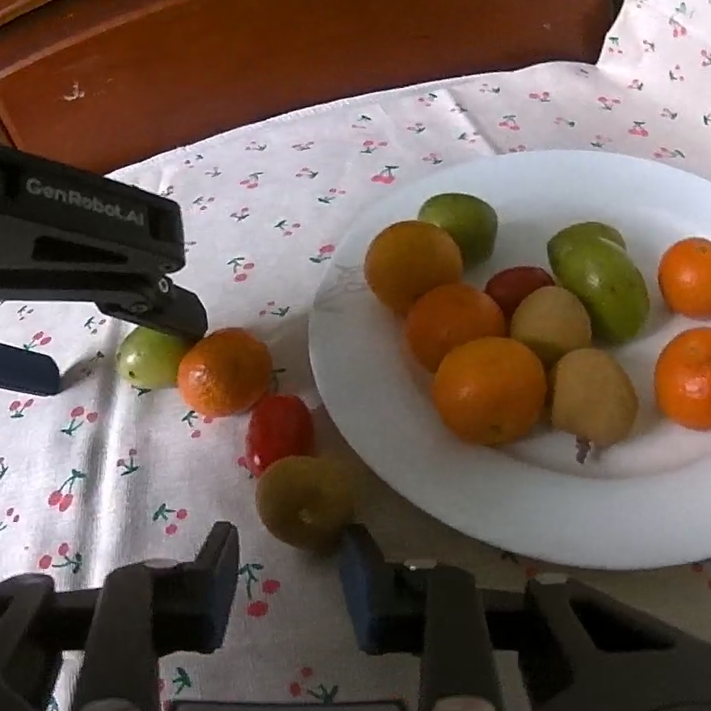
grip width for the brownish fruit at (305, 502): 2.6 centimetres.
range to the white plate at (535, 524): 14.5 centimetres.
measured depth of the brownish fruit at (305, 502): 15.3 centimetres.
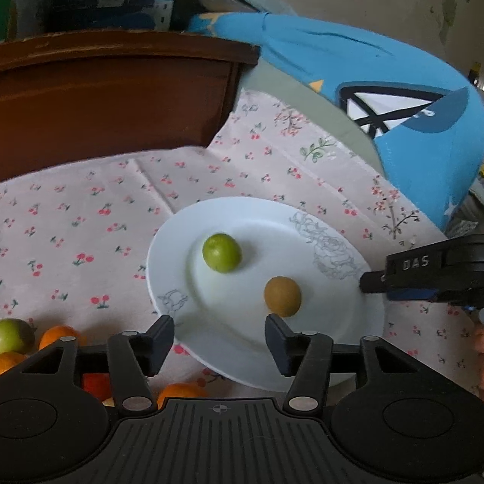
range to the green fruit at (222, 252): 21.5 centimetres.
measured depth of the cherry-print cloth at (68, 217): 24.1 centimetres.
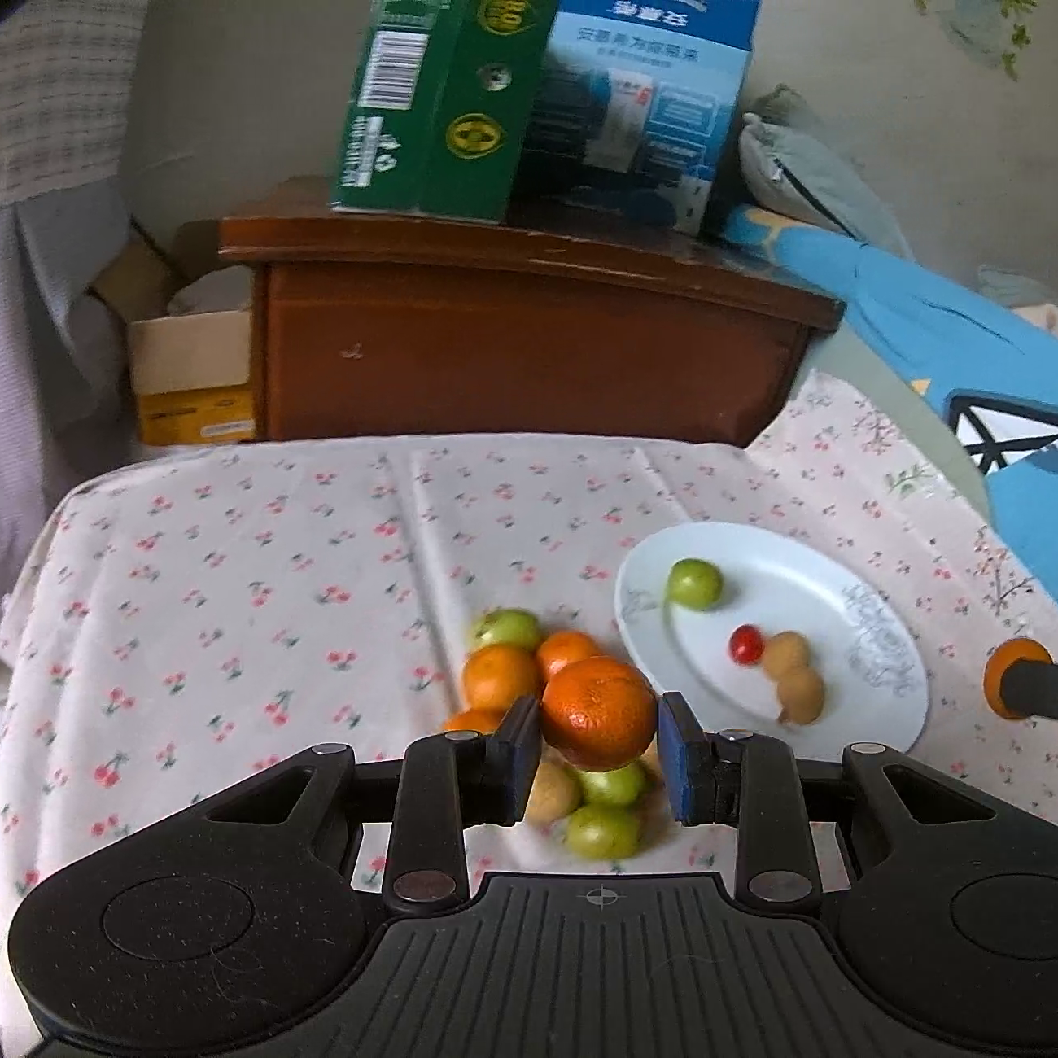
range to the green carton at (431, 115): 28.3 centimetres.
measured depth of the cardboard box at (189, 374): 43.1 centimetres.
